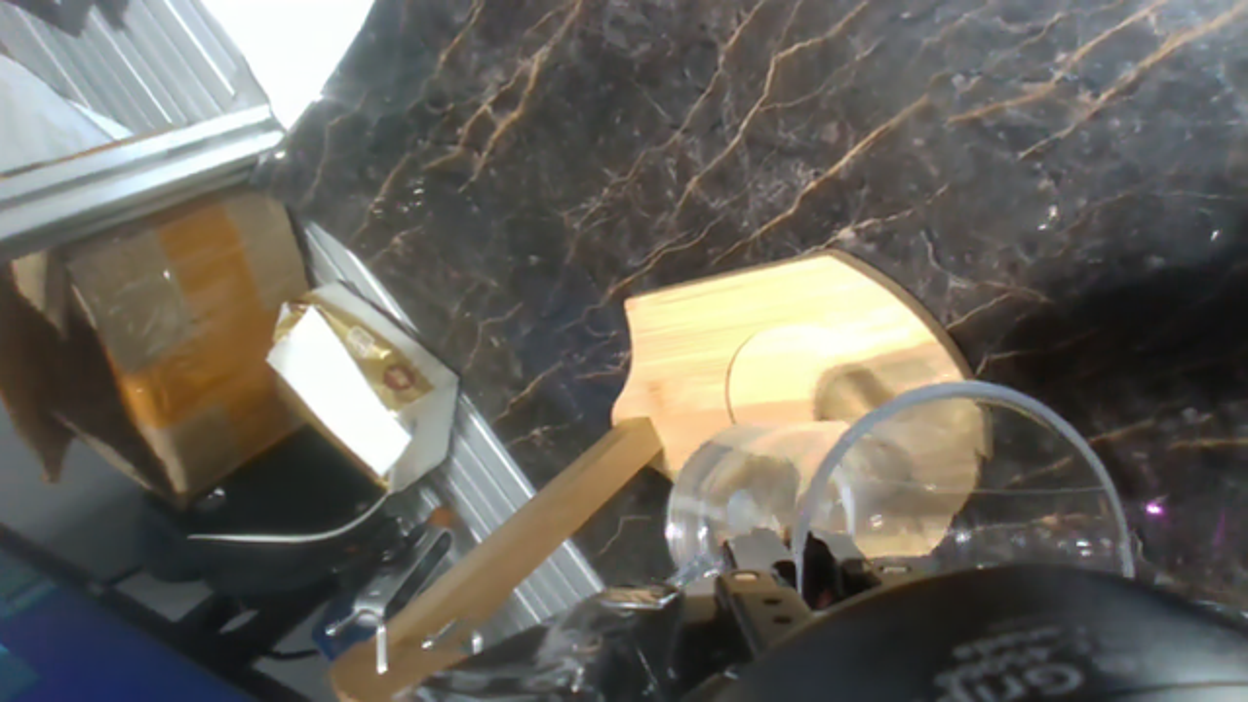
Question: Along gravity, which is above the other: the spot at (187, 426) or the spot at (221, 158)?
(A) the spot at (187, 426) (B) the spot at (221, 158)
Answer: (A) the spot at (187, 426)

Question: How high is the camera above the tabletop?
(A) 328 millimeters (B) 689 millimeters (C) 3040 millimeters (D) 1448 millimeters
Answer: (A) 328 millimeters

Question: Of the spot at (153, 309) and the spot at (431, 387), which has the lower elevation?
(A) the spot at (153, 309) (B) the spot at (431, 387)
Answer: (B) the spot at (431, 387)

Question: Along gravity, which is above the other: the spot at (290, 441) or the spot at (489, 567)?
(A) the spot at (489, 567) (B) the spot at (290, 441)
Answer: (A) the spot at (489, 567)

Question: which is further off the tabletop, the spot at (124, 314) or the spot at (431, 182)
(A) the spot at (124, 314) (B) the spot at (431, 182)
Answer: (A) the spot at (124, 314)

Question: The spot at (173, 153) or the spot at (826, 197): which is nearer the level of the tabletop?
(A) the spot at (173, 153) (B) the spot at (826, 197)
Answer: (B) the spot at (826, 197)

